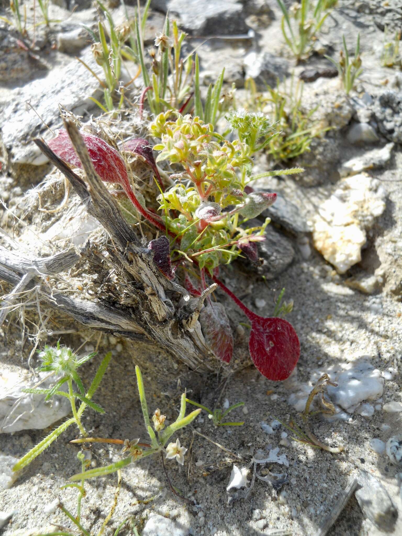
range to the gray rock near column 274, row 253 - 0.272 m
nearer to lens (the wrinkled spineflower plant near column 205, row 214 / the white rock near column 348, row 219) - the wrinkled spineflower plant
3D distance between the surface at column 57, row 36 and the white rock near column 348, row 219 - 0.228 m
